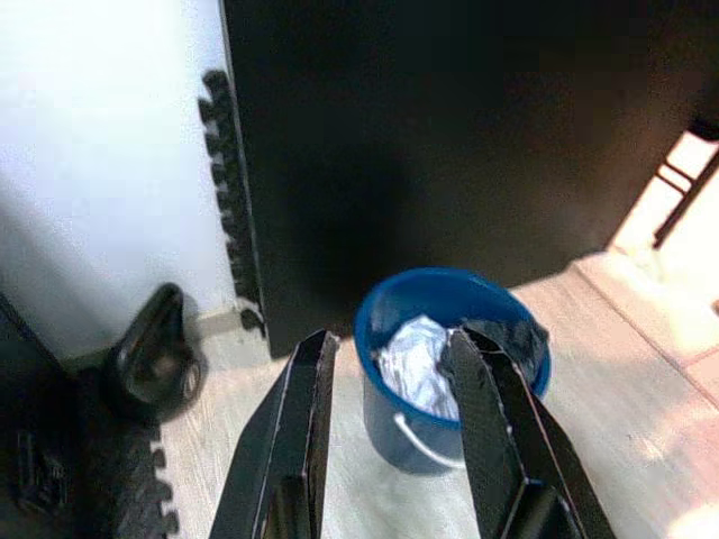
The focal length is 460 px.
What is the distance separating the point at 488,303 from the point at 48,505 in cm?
70.0

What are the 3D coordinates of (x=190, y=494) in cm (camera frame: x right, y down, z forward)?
(-29.6, 38.7, 77.7)

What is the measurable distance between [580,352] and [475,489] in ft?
3.507

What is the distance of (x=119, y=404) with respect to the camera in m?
0.746

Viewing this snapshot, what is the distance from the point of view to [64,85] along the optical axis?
556 millimetres

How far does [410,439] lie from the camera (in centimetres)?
65.0

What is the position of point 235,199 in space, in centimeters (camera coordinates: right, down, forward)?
(-20.1, -10.8, 71.8)

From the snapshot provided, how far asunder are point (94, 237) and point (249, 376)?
1.295 ft

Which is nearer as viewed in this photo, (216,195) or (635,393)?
(216,195)

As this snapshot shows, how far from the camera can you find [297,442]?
2.85 inches

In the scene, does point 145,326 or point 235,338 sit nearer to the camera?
point 145,326

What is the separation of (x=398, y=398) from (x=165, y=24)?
55.9cm

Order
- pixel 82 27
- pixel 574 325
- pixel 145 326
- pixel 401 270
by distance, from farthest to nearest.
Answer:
1. pixel 574 325
2. pixel 401 270
3. pixel 145 326
4. pixel 82 27

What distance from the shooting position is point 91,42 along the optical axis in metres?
0.535

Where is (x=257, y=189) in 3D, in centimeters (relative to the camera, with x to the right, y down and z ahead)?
(-14.3, -10.7, 61.8)

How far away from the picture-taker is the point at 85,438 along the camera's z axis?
0.802 metres

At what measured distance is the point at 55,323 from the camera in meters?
0.811

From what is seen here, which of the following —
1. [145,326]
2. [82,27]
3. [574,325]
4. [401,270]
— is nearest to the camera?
[82,27]

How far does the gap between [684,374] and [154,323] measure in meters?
1.101

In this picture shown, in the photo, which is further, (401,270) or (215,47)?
(401,270)

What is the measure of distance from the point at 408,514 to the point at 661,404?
0.595m

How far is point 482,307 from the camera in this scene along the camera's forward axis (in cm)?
80.0

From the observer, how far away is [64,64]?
0.541 meters
